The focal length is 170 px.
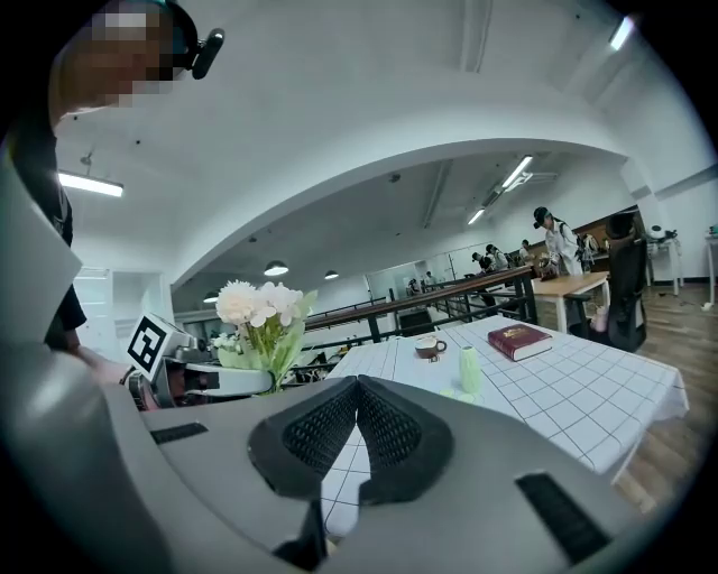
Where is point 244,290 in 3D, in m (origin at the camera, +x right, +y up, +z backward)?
(-0.138, -0.003, -0.179)

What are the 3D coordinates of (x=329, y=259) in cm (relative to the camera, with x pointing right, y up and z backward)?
(-92.5, 88.3, -503.1)

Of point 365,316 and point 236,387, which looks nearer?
point 236,387

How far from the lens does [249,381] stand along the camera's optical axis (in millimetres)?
157

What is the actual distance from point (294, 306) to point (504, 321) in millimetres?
1060

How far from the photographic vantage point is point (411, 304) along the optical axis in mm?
1226

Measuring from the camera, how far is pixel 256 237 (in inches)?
136.59

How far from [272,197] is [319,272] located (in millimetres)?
3662

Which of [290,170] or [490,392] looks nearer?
[490,392]

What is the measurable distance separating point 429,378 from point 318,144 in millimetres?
1989

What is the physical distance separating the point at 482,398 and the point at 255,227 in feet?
7.133

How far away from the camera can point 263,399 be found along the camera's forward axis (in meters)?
0.067

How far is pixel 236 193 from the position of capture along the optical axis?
1.529 meters

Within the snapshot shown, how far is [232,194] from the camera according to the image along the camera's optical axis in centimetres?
153.9

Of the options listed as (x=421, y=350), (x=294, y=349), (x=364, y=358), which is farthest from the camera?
(x=364, y=358)

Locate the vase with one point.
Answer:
[470, 369]

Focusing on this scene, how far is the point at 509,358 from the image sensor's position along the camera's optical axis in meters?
0.430

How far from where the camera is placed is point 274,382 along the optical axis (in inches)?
7.00
